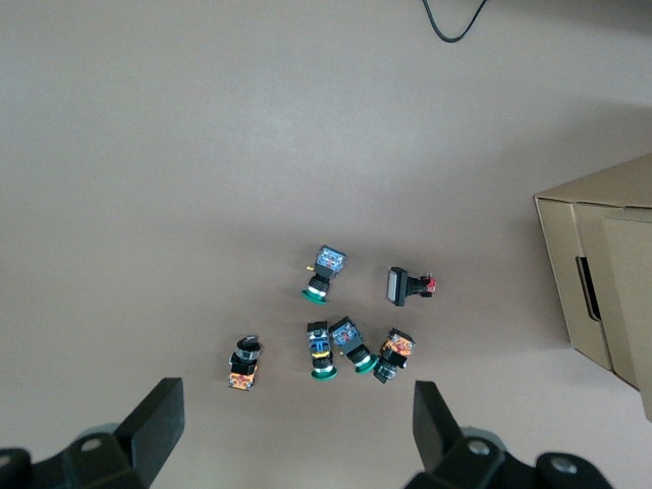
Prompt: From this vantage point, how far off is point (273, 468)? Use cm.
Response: It's about 62.4 cm away.

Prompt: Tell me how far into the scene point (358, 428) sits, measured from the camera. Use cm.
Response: Its depth is about 61.4 cm.

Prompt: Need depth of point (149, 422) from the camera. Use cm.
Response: 12.1 cm, roughly.

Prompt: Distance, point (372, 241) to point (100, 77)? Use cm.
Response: The distance is about 43.1 cm.

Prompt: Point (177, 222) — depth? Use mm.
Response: It's roughly 557 mm from the lens.

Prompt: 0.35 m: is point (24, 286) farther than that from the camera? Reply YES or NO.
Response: YES

